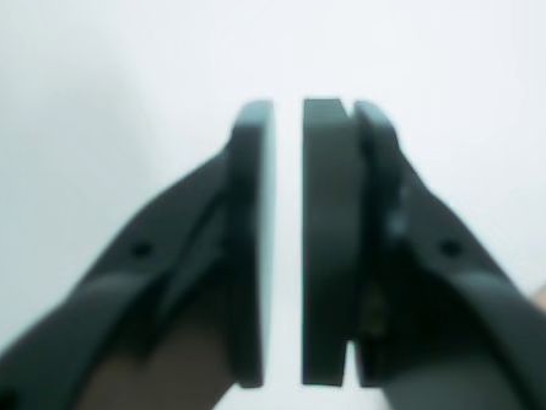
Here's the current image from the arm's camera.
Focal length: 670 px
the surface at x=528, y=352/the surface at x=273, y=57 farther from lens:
surface at x=273, y=57
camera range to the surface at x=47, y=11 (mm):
304
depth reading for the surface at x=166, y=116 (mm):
276
